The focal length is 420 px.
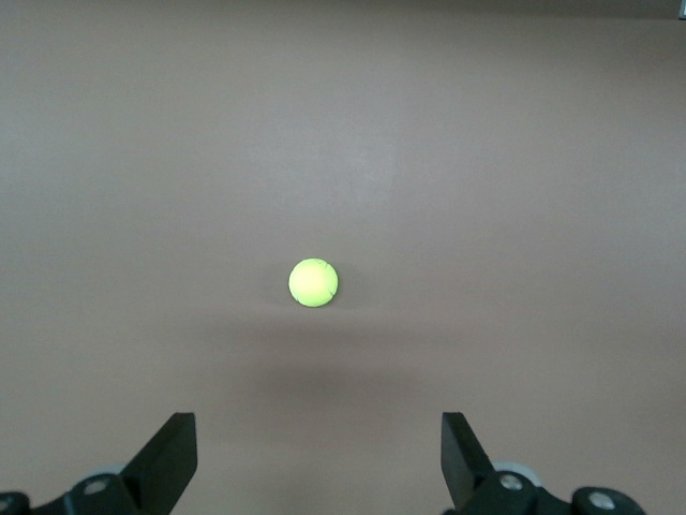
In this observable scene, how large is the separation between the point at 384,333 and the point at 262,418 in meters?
0.222

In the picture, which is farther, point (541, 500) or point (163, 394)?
point (163, 394)

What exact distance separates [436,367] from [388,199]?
256 mm

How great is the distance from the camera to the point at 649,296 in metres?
0.604

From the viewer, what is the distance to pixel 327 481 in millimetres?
623

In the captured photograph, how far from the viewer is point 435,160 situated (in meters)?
0.588

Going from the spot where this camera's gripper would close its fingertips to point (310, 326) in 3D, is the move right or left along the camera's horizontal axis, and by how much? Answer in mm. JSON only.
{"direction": "left", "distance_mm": 42}

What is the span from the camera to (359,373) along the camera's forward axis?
61.1cm

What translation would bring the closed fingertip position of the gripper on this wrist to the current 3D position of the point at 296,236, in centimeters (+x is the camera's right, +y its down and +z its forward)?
(-6.1, -9.9, 43.1)

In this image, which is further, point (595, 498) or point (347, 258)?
point (347, 258)

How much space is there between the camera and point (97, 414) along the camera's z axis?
61.3 centimetres

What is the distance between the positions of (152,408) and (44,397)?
0.161m

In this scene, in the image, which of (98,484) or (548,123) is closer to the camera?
(98,484)

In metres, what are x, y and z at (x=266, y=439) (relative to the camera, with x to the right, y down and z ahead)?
(-0.119, 0.264, 0.617)

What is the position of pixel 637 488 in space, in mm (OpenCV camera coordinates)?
(441, 343, 625)

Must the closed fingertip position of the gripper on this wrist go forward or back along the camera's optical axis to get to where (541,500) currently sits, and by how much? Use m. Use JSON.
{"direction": "back", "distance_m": 0.063}

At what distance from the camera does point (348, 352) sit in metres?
0.609

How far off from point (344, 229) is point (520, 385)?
0.348 m

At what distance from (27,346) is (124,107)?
0.375m

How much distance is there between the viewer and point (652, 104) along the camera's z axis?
1.912 feet

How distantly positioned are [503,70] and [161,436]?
61.9 centimetres

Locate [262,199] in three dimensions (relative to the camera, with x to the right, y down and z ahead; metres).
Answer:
(-0.120, -0.090, 0.591)

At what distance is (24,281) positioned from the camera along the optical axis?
0.597 m

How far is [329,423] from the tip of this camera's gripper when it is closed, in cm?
48.5

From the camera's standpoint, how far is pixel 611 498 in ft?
0.307
